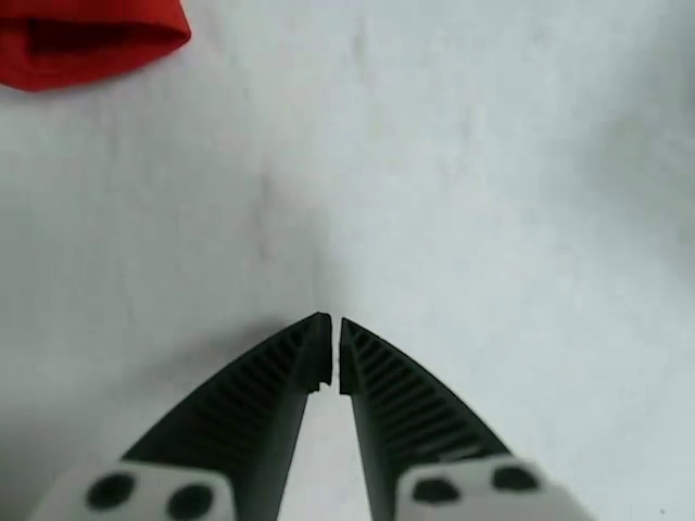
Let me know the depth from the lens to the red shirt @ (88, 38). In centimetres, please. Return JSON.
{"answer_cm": 12.2}
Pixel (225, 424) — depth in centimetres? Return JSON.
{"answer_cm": 9.0}
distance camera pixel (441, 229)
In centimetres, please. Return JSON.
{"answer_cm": 13.6}
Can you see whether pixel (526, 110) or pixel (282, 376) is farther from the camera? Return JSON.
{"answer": "pixel (526, 110)"}
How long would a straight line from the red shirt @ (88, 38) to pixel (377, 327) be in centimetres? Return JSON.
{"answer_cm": 10.4}
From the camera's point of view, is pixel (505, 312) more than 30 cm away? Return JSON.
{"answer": false}
